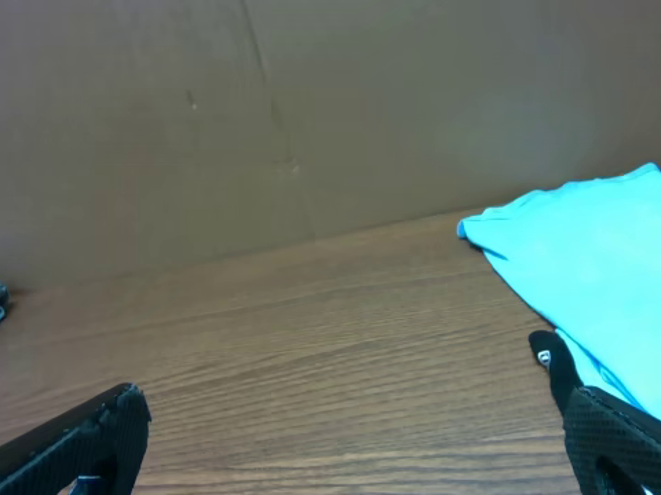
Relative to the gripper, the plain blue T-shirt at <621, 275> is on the right.
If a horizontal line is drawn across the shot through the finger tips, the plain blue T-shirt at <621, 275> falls above it.
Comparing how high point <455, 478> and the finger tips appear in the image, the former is lower.
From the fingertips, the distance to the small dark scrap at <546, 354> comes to 28 centimeters.
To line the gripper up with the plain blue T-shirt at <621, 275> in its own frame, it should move 23 centimeters right and 11 centimeters down.
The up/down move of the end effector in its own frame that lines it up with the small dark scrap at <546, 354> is 14 centimeters down.
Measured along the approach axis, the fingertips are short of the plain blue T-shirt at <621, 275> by 27 centimeters.
